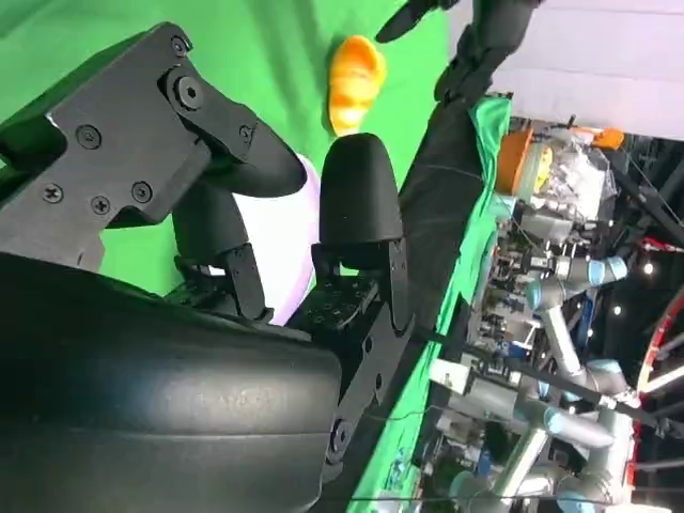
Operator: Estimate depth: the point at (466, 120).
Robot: about 33.4 in
